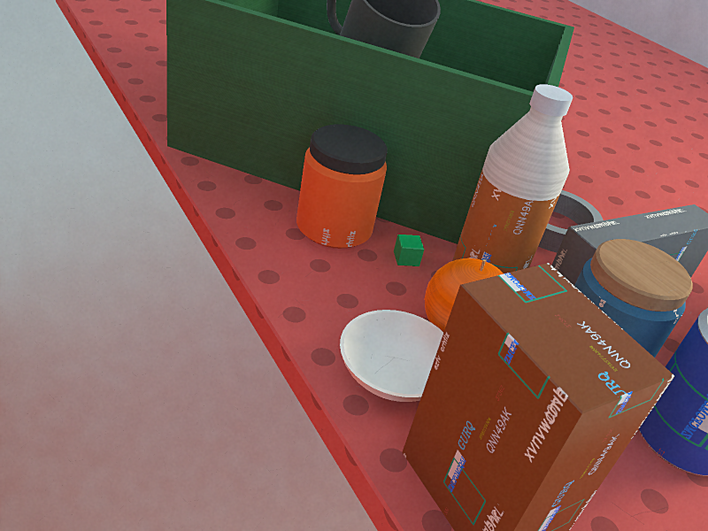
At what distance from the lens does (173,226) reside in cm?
175.0

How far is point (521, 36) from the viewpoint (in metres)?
0.786

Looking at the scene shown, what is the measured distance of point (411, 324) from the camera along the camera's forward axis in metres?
0.537

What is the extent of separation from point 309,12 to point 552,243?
0.439 m

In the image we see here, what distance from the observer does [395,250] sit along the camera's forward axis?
2.102 feet

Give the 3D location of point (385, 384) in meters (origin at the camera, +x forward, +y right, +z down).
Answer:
(0.502, 0.024, 0.091)

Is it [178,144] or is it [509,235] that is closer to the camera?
[509,235]

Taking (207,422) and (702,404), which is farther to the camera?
(207,422)

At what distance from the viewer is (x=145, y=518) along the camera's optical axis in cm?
110.2

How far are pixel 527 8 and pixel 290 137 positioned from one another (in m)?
1.016

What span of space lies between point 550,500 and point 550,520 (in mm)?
35

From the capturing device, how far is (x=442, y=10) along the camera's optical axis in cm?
80.0

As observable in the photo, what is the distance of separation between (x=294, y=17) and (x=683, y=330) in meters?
0.603

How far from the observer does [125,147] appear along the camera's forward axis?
2.022 metres

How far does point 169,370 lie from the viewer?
4.463 feet

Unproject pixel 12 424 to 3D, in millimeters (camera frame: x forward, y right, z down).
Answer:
(1200, -623, 290)

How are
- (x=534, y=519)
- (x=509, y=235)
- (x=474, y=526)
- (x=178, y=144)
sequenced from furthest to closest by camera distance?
(x=178, y=144) → (x=509, y=235) → (x=474, y=526) → (x=534, y=519)
